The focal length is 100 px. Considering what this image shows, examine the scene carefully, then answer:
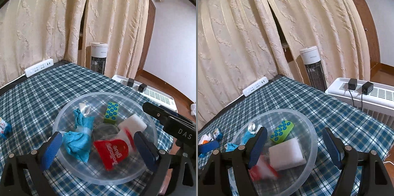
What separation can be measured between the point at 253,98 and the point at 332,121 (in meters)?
0.423

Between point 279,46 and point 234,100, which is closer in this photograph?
point 279,46

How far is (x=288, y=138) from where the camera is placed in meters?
0.204

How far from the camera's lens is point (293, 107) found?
0.289 meters

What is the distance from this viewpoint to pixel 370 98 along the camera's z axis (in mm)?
351

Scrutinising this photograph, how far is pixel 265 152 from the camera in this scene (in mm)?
186

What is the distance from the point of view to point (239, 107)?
462 millimetres

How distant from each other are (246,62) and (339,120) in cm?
59.7

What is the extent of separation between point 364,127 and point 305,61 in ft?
1.729

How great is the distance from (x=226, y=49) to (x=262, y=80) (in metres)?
0.335

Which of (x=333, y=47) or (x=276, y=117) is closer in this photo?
(x=276, y=117)

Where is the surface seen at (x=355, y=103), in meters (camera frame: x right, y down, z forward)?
(0.283, 0.025, 0.397)

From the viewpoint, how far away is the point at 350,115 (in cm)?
18.7

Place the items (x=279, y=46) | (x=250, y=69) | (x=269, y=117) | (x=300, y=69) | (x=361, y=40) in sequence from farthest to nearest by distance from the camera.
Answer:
1. (x=361, y=40)
2. (x=300, y=69)
3. (x=250, y=69)
4. (x=279, y=46)
5. (x=269, y=117)

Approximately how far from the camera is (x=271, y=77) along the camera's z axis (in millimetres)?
646

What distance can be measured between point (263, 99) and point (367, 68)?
1162 mm

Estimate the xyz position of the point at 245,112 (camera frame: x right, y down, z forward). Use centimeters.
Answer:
(-23.1, 6.4, 38.9)

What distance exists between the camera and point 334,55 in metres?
0.726

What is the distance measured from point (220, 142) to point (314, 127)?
1.215 feet

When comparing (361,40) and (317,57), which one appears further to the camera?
(361,40)

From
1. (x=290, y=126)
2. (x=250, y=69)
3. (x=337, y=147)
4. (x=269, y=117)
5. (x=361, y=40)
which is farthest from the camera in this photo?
(x=361, y=40)

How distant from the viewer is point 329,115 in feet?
0.697

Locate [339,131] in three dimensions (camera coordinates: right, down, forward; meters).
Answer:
(0.087, 0.064, 0.167)
